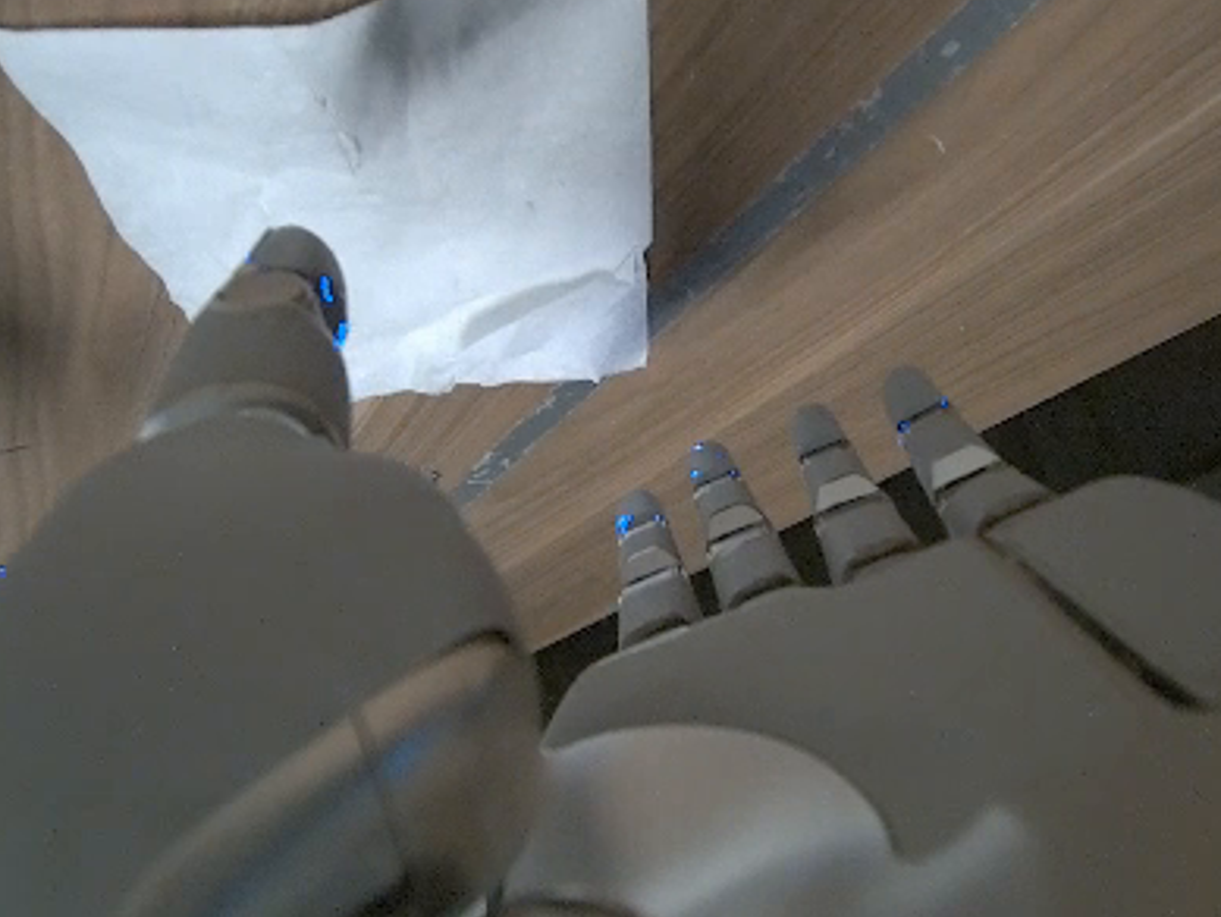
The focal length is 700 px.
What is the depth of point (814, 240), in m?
0.260
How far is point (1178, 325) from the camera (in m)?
0.362
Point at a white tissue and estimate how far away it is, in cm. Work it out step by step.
Location: (422, 127)
Edge pixels: (110, 219), (648, 168)
Span in pixels = √((648 - 110)² + (219 - 168)²) = 540 px
Real span ≈ 15.0 cm
Depth = focal length × real span / span in pixels = 700 × 15.0 / 540 = 19.4 cm
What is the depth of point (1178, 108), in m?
0.233
